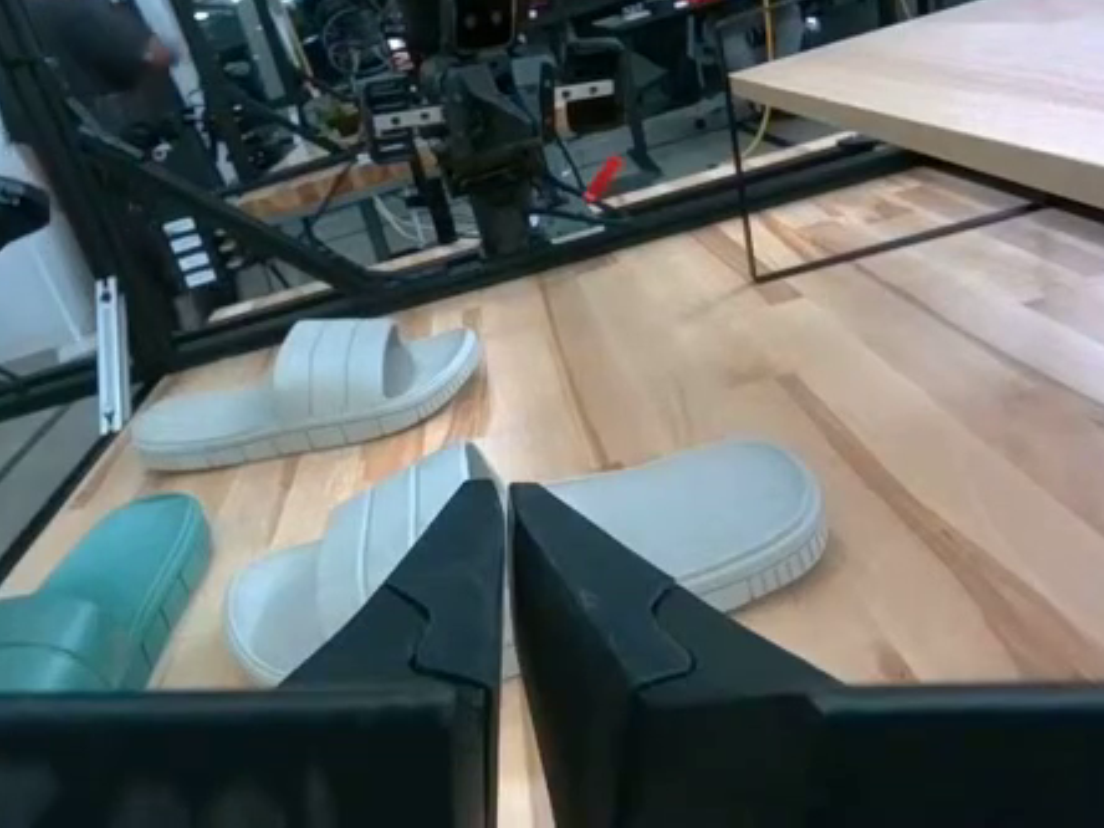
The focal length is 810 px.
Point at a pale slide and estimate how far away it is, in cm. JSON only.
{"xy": [356, 381], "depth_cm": 52.6}
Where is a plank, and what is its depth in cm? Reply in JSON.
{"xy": [1062, 83], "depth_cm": 29.5}
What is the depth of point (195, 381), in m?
0.76
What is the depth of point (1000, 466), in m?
0.34
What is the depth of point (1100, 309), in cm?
42.8
